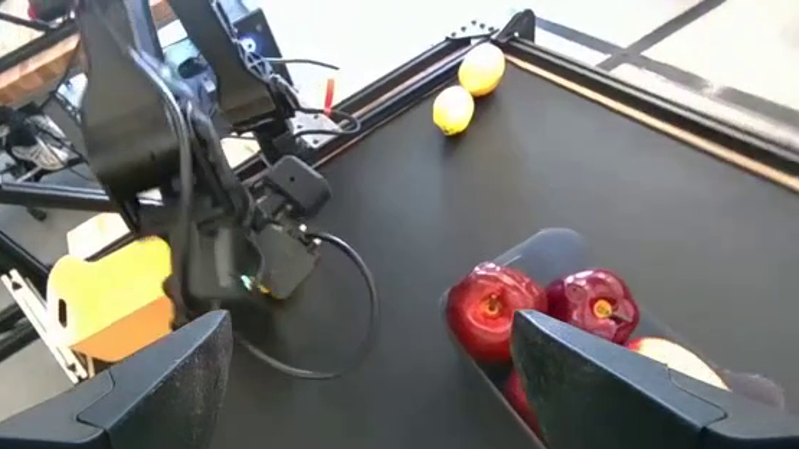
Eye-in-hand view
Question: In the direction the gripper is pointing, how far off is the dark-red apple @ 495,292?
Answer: 217 millimeters

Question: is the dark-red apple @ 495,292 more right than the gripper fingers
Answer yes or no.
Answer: yes

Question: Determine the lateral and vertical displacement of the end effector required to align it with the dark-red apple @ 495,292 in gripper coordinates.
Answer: 103 millimeters right; 88 millimeters down

